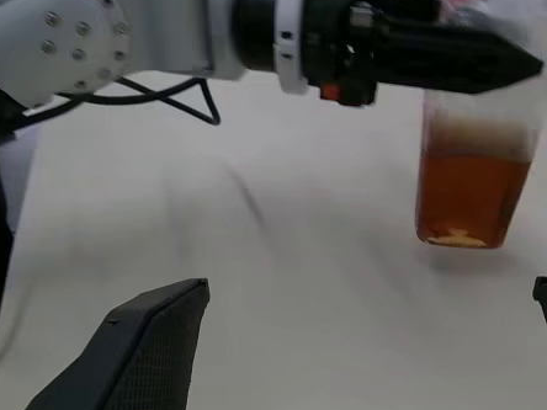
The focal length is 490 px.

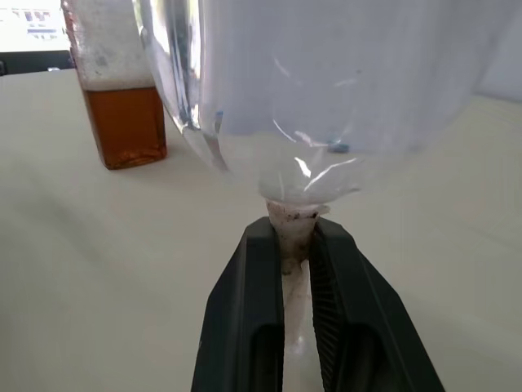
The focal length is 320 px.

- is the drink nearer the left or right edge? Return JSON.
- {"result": "left"}
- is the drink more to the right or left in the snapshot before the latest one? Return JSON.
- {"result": "right"}
